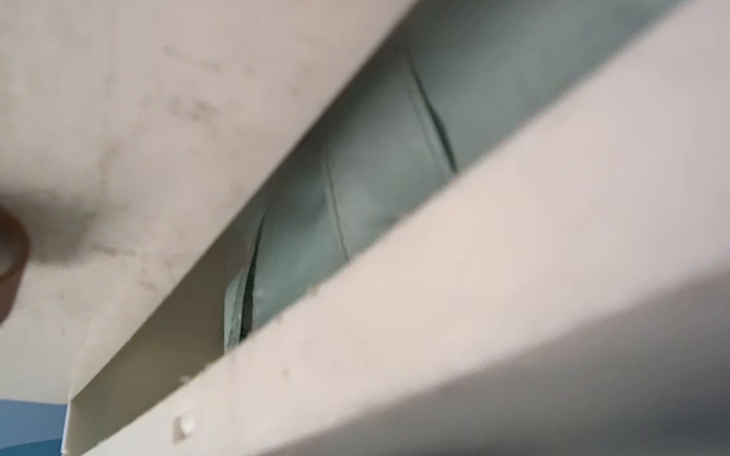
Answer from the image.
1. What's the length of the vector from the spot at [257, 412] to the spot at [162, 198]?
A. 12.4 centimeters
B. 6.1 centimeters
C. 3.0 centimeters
C. 3.0 centimeters
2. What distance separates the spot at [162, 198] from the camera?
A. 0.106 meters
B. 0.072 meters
B. 0.072 meters
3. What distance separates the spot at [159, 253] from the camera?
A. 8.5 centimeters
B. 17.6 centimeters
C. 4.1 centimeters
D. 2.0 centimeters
A. 8.5 centimeters
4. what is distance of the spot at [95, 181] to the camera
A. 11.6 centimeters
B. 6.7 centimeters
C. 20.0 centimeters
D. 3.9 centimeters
B. 6.7 centimeters
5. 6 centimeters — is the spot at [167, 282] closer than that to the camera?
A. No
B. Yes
A. No
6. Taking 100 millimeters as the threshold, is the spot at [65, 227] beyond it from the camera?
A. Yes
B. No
B. No
